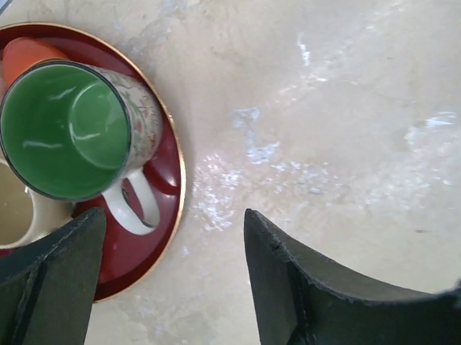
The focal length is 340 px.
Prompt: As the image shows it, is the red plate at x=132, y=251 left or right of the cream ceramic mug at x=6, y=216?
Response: right

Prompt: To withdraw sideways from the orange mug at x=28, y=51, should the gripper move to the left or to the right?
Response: right

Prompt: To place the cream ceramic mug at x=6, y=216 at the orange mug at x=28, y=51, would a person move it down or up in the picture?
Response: up

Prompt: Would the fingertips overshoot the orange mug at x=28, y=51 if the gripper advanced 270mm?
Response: yes

